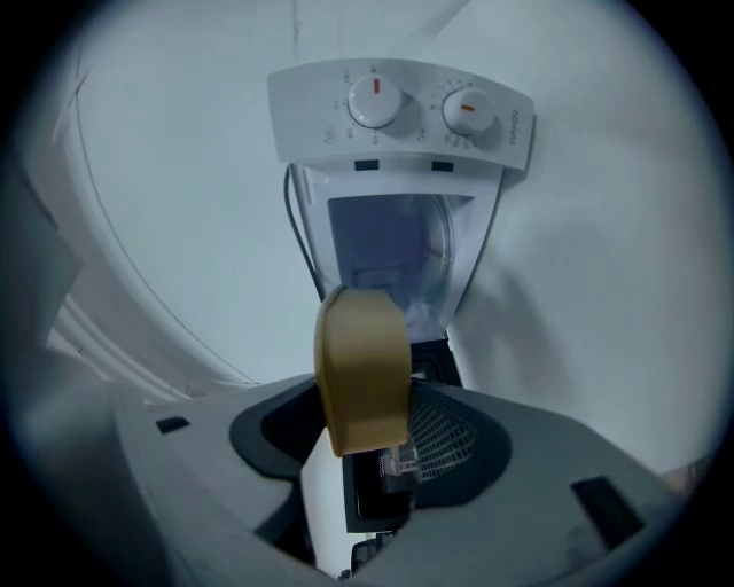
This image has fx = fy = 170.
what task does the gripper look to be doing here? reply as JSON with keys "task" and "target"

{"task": "moving a held tan-yellow item toward or near the appliance", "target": "white microwave-like appliance"}

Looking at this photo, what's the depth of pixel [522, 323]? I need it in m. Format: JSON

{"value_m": 0.204}

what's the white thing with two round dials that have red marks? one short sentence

It looks like a white microwave oven.

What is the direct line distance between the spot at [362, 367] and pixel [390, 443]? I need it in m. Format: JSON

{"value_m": 0.057}

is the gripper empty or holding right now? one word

Holding

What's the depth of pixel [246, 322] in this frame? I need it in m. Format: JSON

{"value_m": 0.870}

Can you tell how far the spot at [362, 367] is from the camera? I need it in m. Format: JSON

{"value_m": 0.083}

